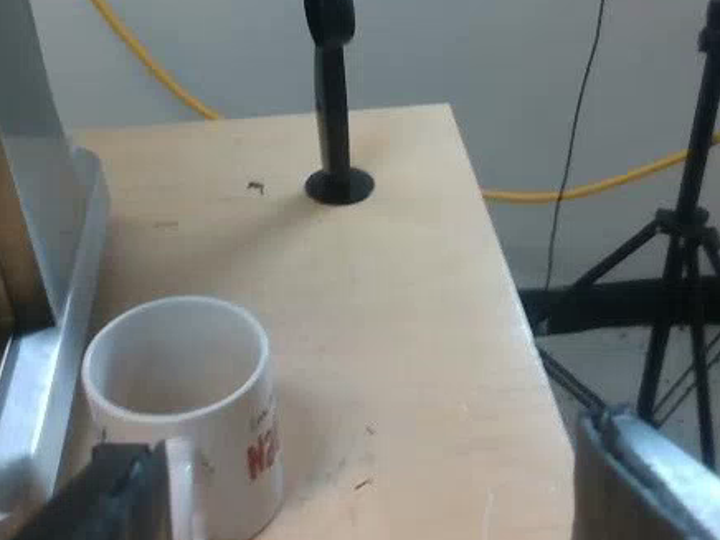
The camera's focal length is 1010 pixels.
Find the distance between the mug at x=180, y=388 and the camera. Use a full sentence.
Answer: From where the picture was taken, the mug at x=180, y=388 is about 502 millimeters away.
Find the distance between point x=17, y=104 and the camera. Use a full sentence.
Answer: From where the picture was taken, point x=17, y=104 is about 504 millimeters away.
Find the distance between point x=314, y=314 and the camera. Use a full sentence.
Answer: From where the picture was taken, point x=314, y=314 is about 616 millimeters away.
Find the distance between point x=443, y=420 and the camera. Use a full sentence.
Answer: From where the picture was taken, point x=443, y=420 is about 543 millimeters away.
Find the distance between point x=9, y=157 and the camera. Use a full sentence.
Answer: From where the picture was taken, point x=9, y=157 is about 479 millimeters away.
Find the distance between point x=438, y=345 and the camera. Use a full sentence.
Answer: From where the picture was taken, point x=438, y=345 is about 590 millimeters away.
